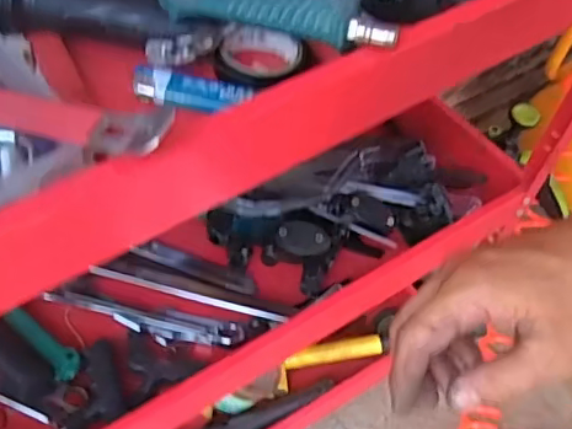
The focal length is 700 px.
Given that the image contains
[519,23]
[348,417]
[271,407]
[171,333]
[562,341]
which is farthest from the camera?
[348,417]

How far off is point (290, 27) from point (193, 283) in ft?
1.097

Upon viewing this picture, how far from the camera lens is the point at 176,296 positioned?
66.8 centimetres

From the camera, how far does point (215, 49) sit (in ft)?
1.431

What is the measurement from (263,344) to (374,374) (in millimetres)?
350

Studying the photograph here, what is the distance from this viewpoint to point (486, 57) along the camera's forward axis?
0.472 metres

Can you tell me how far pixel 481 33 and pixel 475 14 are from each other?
0.68 inches

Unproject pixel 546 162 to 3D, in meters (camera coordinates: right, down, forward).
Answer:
(0.272, -0.051, 0.759)

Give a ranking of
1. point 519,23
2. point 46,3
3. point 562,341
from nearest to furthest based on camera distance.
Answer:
point 562,341 → point 46,3 → point 519,23

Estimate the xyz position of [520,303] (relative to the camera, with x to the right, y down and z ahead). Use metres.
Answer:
(0.110, 0.042, 0.330)

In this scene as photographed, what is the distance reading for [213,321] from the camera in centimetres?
66.6

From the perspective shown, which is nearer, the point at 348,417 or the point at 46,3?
the point at 46,3

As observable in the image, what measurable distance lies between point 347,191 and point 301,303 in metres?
0.129

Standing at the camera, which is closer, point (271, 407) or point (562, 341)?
point (562, 341)

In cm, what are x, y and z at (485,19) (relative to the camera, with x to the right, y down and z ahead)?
(11.8, -11.5, 44.1)

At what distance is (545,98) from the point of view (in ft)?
3.908

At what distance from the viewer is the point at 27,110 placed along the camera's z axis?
0.341 meters

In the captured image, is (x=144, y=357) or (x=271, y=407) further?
(x=271, y=407)

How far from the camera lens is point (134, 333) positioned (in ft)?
2.129

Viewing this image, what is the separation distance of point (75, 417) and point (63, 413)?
0.051 feet

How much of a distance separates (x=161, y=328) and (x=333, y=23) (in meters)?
0.365

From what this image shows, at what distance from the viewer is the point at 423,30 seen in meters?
0.412

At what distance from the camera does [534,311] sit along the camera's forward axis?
33.0cm
